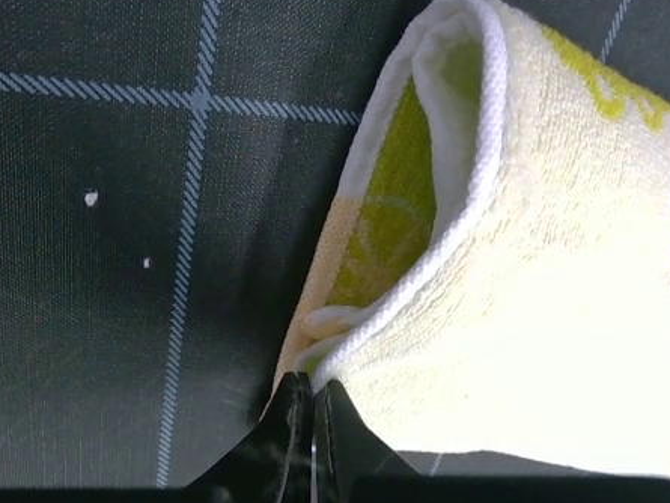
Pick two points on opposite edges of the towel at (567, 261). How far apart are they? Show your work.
True size ≈ 11.4 cm
Edges: (470, 451), (652, 95)
Apparent size = √((652 − 470)² + (451 − 95)²) = 400 px
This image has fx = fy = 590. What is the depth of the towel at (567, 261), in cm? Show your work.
Distance from the camera = focal length × true size / apparent size = 590 × 11.4 / 400 = 16.8 cm
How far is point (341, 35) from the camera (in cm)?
11.8
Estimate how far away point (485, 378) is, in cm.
17.4
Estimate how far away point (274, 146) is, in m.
0.12
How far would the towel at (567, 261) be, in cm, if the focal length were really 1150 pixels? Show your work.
Distance from the camera = focal length × true size / apparent size = 1150 × 11.4 / 400 = 32.8 cm
